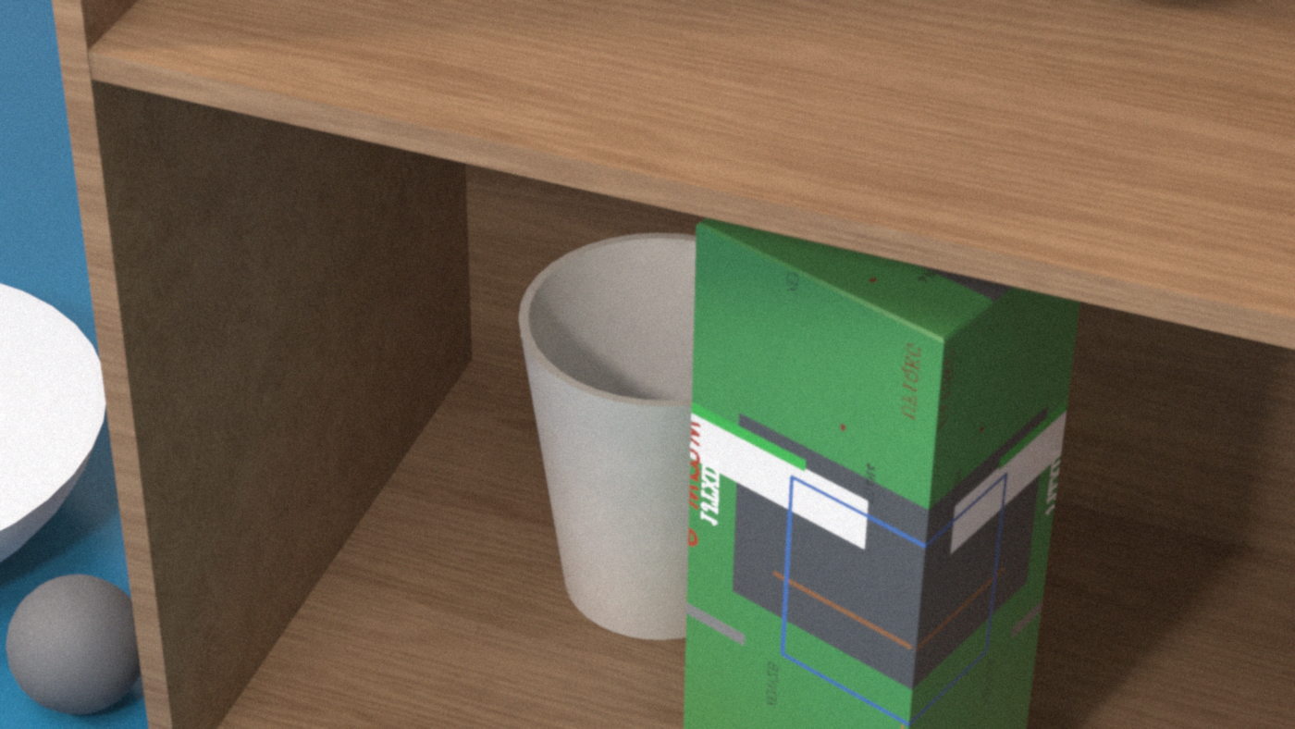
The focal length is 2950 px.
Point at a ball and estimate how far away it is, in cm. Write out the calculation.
Pixel: (74, 645)
Opposite edges: (62, 577), (80, 713)
Size in pixels = √((80 - 62)² + (713 - 577)²) = 137 px
Physical size ≈ 4.3 cm
Depth = focal length · physical size / size in pixels = 2950 · 4.3 / 137 = 92.6 cm
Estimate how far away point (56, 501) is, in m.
0.95
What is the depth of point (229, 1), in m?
0.76
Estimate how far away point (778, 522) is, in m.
0.80
